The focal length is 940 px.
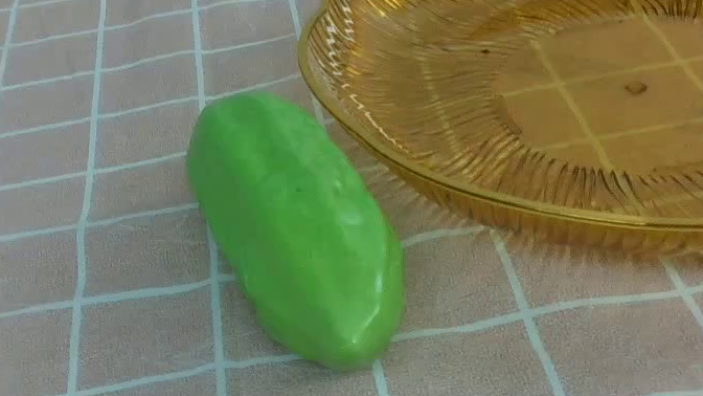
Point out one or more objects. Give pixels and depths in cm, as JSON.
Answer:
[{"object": "amber plate", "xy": [337, 99], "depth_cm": 34.0}]

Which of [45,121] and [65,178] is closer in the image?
[65,178]

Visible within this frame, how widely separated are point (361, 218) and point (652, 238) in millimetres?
85

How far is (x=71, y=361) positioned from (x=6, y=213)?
3.55 inches

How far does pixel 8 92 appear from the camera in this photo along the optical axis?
0.426 metres

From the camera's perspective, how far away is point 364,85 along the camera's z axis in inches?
14.58

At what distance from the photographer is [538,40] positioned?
40.7 centimetres

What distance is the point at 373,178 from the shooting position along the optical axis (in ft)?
1.134

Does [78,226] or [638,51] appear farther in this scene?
[638,51]

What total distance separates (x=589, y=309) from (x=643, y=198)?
54 mm

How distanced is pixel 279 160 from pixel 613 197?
116 mm

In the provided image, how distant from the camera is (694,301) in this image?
0.287 metres

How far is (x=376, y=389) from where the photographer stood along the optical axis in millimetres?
272

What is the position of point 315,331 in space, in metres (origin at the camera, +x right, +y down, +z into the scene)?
(-0.010, 0.036, 0.254)

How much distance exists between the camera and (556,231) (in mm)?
294

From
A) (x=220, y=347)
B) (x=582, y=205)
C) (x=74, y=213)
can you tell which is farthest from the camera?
(x=74, y=213)

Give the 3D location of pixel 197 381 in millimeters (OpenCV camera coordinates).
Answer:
(-47, 56, 280)

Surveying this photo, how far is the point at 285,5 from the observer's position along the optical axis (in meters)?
0.460
